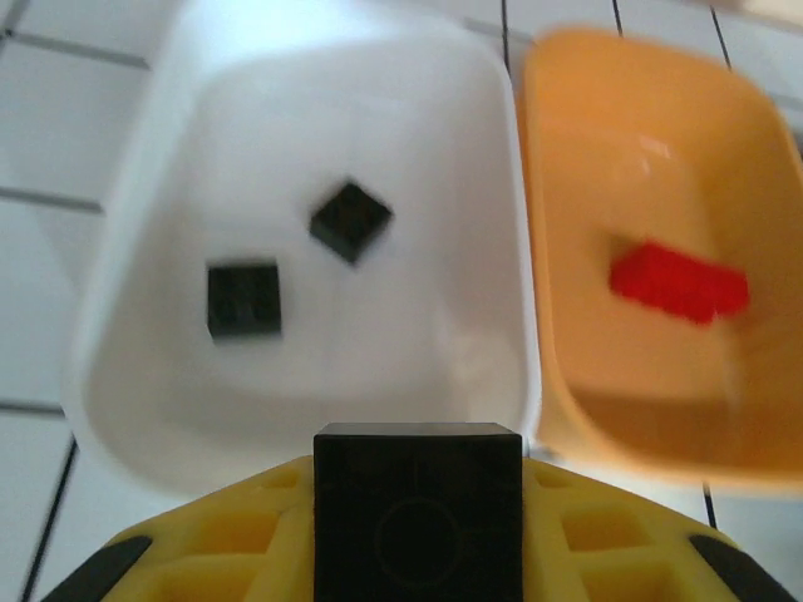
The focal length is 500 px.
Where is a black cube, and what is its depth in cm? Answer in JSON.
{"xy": [419, 502], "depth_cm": 5.9}
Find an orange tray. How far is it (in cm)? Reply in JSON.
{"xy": [654, 143], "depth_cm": 33.4}
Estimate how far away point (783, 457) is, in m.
0.232
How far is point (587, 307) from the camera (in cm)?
27.8
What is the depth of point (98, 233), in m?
0.239
